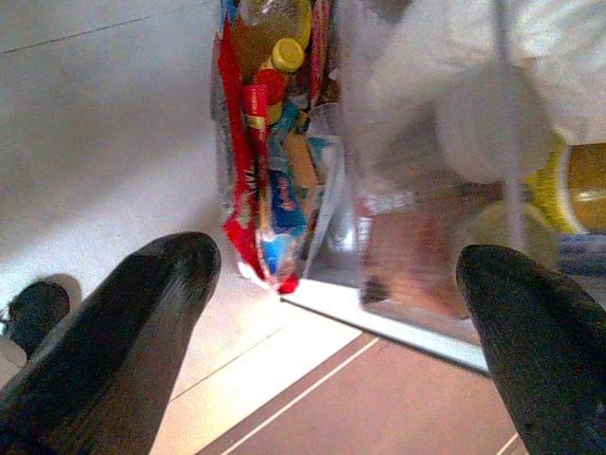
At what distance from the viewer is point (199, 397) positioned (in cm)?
68.7

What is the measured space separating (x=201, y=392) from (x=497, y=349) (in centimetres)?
70.3

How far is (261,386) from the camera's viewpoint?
2.415 ft

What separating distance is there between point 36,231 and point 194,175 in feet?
0.824

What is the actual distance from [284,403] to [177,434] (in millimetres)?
206

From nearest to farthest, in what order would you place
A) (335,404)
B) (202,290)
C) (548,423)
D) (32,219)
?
(548,423)
(202,290)
(32,219)
(335,404)

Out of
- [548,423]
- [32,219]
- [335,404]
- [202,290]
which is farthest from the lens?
[335,404]

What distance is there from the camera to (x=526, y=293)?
0.247 ft

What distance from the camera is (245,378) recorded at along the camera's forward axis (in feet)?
2.366

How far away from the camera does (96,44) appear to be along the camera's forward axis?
0.614 meters

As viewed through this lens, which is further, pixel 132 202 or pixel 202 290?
pixel 132 202

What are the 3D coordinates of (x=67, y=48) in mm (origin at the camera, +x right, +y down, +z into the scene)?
(-368, -271, 597)

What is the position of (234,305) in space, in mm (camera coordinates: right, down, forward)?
(-127, 153, 706)

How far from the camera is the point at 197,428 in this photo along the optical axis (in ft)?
2.259

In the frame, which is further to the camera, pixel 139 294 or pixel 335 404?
pixel 335 404

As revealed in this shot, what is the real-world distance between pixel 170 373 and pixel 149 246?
2.6cm

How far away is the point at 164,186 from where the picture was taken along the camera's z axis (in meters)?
0.651

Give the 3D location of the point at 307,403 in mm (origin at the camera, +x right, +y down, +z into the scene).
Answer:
(8, 371, 784)

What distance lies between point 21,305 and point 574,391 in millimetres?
676

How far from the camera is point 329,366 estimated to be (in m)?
0.807

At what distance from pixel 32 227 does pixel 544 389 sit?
675 mm

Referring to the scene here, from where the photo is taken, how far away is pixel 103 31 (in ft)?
2.032
